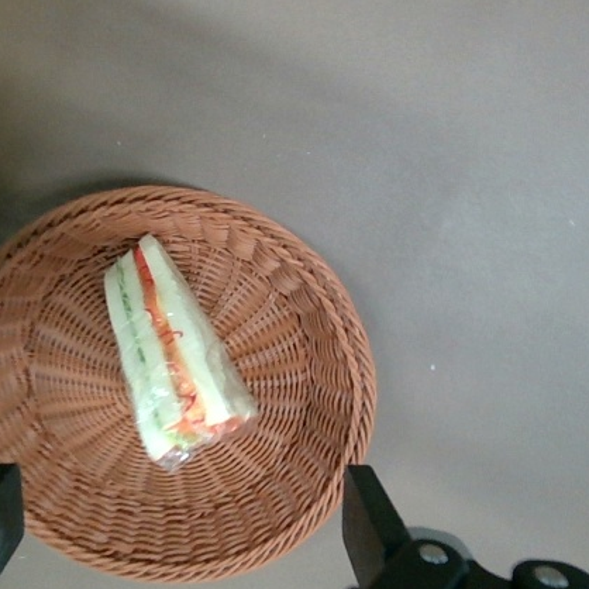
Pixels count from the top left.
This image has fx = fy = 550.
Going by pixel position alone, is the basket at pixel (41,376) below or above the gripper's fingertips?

above

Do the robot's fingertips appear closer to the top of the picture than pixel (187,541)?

yes

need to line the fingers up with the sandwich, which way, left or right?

left

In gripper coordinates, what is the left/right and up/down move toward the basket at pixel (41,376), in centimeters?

left: 12.8 centimeters and down: 5.0 centimeters

